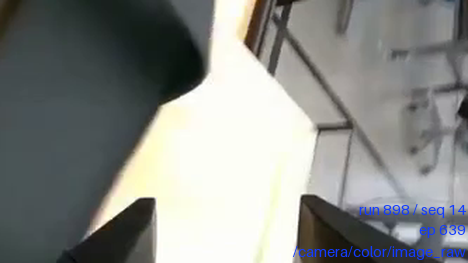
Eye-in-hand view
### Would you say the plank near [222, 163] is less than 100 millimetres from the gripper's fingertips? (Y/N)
N

